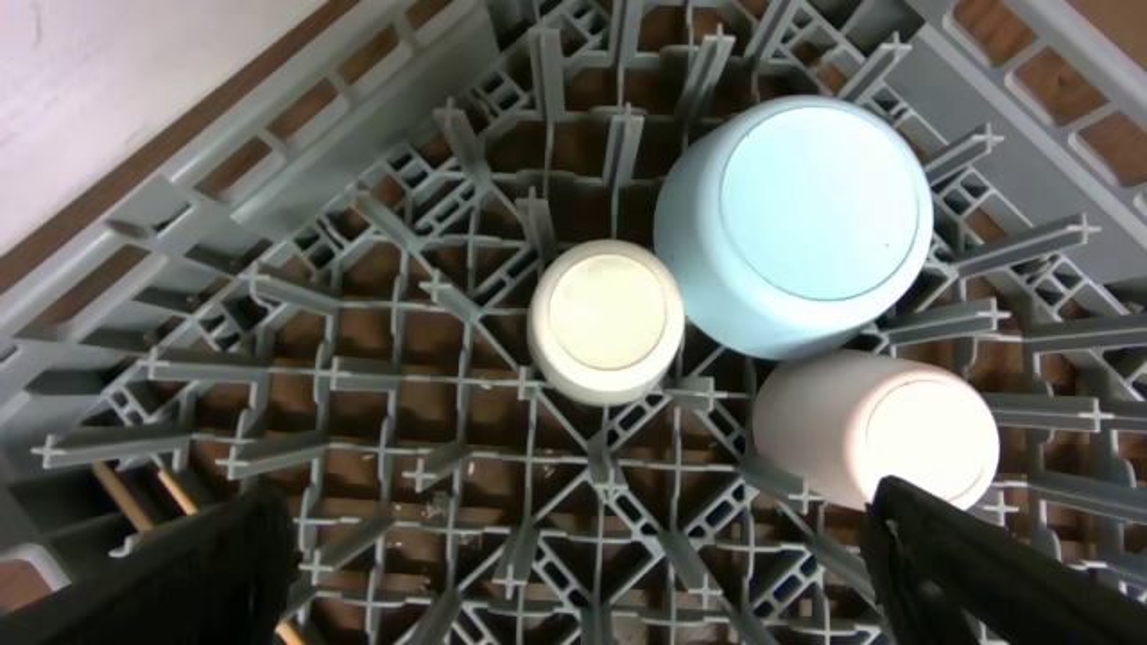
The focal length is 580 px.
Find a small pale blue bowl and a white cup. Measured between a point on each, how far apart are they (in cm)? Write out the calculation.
Small pale blue bowl: at (794, 199), depth ≈ 23.2 cm
White cup: at (866, 418), depth ≈ 22.0 cm
Offset in the image plane ≈ 8.8 cm
Depth offset = 23.2 - 22.0 = 1.2 cm
Distance = sqrt(offset in the image plane^2 + depth offset^2) = sqrt(8.8^2 + 1.2^2) = 8.9 cm
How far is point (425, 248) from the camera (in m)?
0.320
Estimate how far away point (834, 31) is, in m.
0.326
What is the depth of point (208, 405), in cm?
32.3
